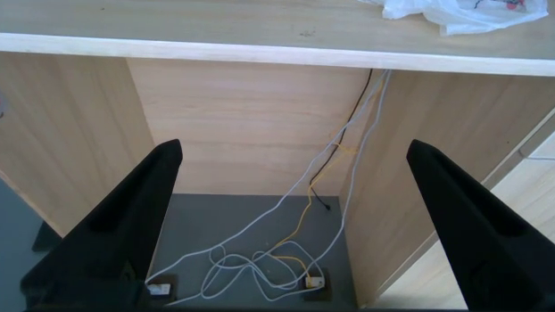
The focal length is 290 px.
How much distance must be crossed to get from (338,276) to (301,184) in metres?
0.383

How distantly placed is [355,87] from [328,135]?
0.679ft

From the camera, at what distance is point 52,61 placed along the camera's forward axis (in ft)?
1.835

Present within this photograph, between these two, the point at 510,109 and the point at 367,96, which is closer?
the point at 510,109

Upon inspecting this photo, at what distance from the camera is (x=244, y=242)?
1167mm

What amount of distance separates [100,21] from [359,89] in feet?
2.484

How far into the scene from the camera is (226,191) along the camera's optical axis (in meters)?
1.277

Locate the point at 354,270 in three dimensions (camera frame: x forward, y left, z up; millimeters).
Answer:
(1083, -283, -419)

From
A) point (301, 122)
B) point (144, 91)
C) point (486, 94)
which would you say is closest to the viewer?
point (486, 94)

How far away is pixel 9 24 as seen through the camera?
28.3cm

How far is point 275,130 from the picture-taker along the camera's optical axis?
40.85 inches

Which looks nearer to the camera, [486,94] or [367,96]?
[486,94]

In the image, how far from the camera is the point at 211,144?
3.543 feet

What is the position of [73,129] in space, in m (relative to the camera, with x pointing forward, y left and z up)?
(0.623, 0.429, 0.055)

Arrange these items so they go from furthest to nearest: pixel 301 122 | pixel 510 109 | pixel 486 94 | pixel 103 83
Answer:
1. pixel 301 122
2. pixel 103 83
3. pixel 486 94
4. pixel 510 109

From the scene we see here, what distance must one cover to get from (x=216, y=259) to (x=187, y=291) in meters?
0.143

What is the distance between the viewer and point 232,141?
42.15 inches

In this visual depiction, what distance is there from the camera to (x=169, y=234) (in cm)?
117.5

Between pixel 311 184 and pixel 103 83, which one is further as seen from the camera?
pixel 311 184

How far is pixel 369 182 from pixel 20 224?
4.272 feet

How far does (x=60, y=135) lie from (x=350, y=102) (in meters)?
0.769

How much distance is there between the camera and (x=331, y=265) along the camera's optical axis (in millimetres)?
1128

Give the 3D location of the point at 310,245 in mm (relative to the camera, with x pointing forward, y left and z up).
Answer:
(1170, -129, -354)
